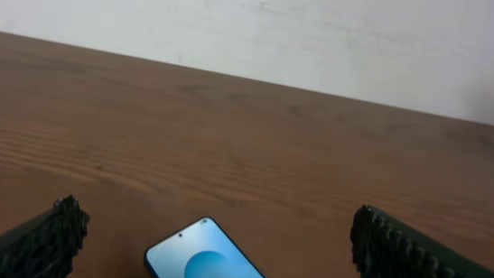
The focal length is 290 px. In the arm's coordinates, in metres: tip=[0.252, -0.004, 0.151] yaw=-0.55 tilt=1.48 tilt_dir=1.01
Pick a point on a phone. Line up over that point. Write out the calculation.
Phone: pixel (199, 254)
Going straight down, the gripper lands: below the picture
Gap right in the picture ≈ 0.015 m
Gap up in the picture ≈ 0.092 m
Picture right, in the arm's axes = (cos(yaw), sin(yaw)) = (cos(-0.55), sin(-0.55)) = (0.853, -0.523)
Picture up, in the arm's axes = (-sin(yaw), cos(yaw)) = (0.523, 0.853)
Move = gap right × picture right + gap up × picture up = 0.015 × (0.853, -0.523) + 0.092 × (0.523, 0.853) = (0.061, 0.071) m
Goal = tip + move = (0.252, -0.004) + (0.061, 0.071) = (0.313, 0.067) m
Length of the move = √(0.061² + 0.071²) = 0.094 m
Already lined up (within 0.02 m)? 0.094 ≥ 0.02, so no
